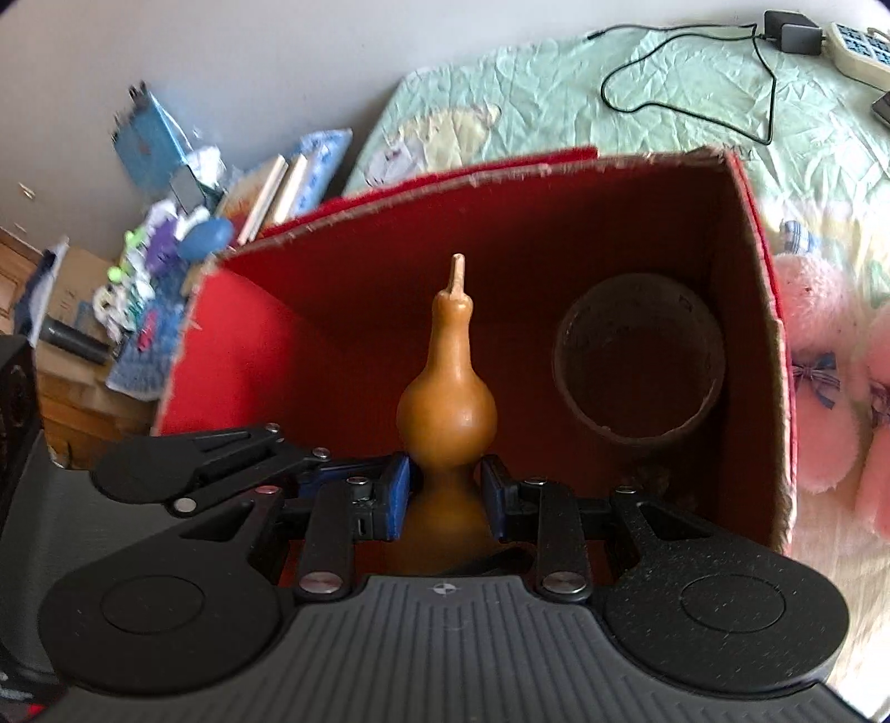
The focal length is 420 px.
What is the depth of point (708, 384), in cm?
16.4
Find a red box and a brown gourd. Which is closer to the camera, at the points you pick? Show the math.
Red box: at (307, 332), depth ≈ 32.3 cm
Brown gourd: at (446, 417), depth ≈ 12.9 cm
Comparison: 12.9 < 32.3
Answer: brown gourd
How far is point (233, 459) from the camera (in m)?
0.14
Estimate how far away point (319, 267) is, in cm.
23.8
